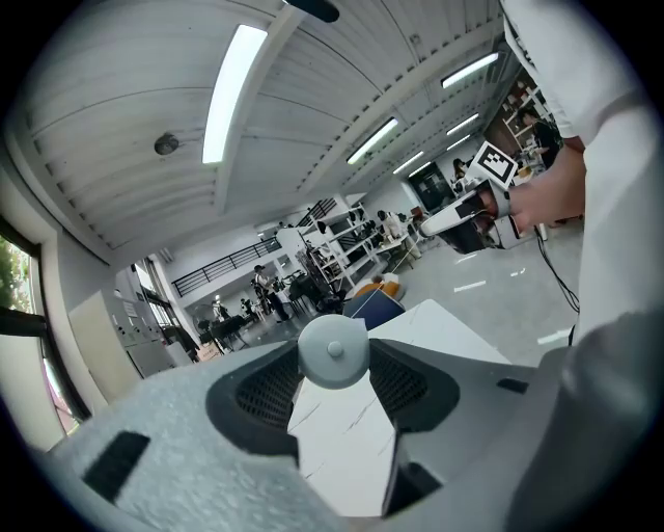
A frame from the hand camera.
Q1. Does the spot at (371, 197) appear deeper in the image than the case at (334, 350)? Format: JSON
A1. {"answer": true}

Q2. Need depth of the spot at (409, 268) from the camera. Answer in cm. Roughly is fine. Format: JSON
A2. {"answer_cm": 330}

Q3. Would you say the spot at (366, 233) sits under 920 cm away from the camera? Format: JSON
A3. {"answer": true}

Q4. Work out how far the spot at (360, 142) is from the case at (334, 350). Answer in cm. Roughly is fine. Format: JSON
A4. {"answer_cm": 367}

